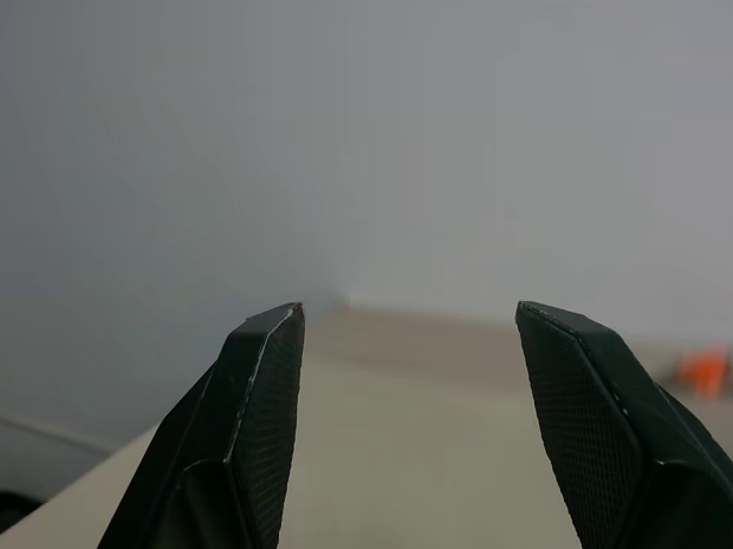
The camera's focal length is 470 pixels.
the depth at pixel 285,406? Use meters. 0.082 meters.
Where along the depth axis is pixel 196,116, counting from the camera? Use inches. 29.7 inches.
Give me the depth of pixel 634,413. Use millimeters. 61 millimeters.
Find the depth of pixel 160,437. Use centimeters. 6.4 centimeters.
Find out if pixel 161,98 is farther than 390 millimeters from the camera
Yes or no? Yes.
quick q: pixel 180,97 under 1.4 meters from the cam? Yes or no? Yes.
